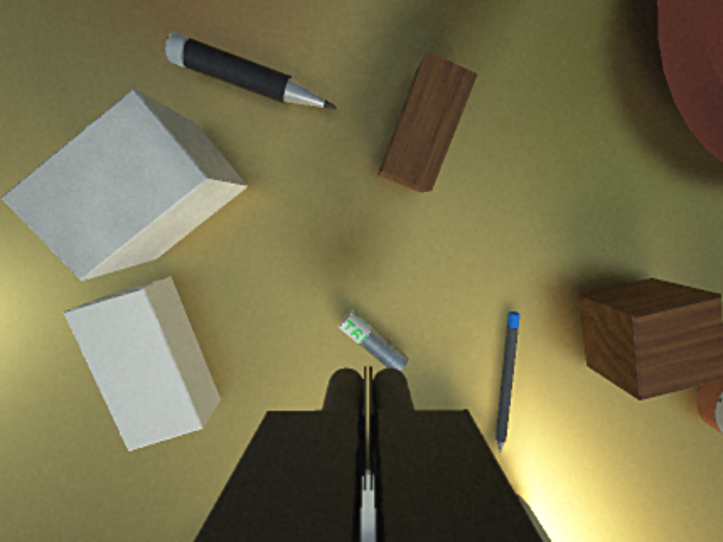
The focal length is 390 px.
Question: how far is it the box seen at (125,187) to the marker seen at (240,71)
No need to be exact.
Answer: 9 centimetres

Question: how far is it the battery seen at (373,340) to the block seen at (427,123)
No need to be exact.
Answer: 13 centimetres

Question: how far is it the cube seen at (654,337) to the pen seen at (508,377)
No need to be exact.
Answer: 9 centimetres

Question: how far is it point (144,212) to point (48,394)
No need to be exact.
Answer: 17 centimetres

Question: how far is it point (356,275) to point (78,191)
No need to be exact.
Answer: 15 centimetres

Question: how far is it point (34,337) to point (253,110)
No need to be exact.
Answer: 20 centimetres

